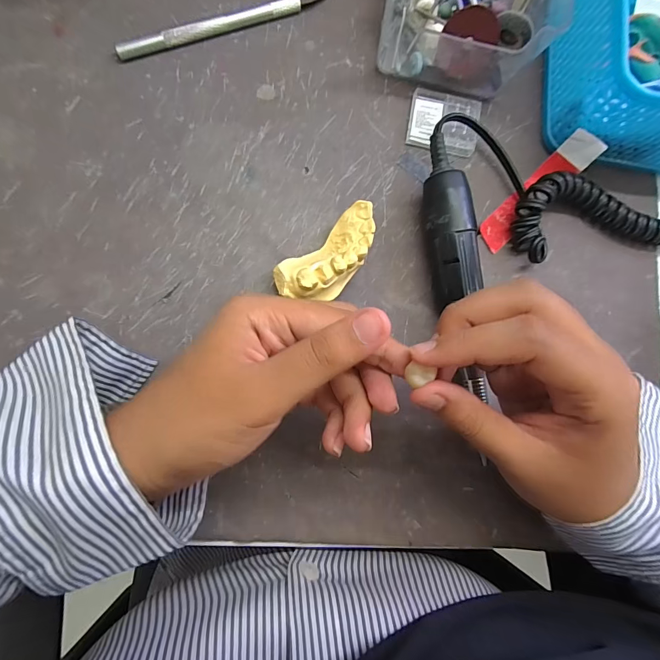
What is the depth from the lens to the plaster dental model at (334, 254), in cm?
22.1
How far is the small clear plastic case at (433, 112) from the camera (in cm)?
24.3
